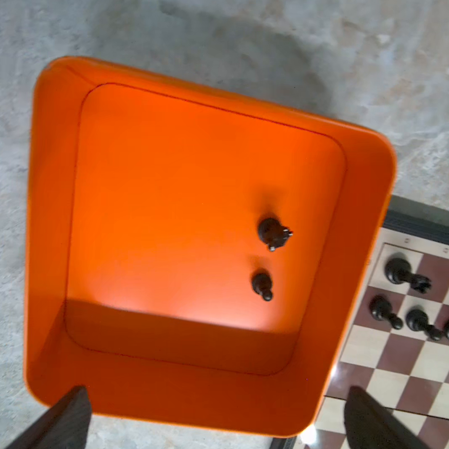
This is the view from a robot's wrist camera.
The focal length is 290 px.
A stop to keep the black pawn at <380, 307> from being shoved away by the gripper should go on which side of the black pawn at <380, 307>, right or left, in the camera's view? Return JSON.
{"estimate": "right"}
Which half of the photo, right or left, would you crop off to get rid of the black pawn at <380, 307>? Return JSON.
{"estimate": "right"}
